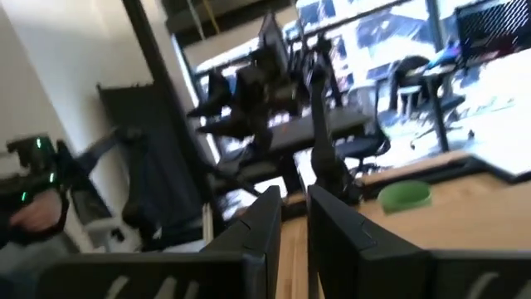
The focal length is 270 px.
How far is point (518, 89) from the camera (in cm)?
305.2
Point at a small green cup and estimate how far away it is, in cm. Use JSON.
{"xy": [406, 195], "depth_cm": 50.0}
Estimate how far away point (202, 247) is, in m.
0.79
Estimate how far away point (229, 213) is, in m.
0.92
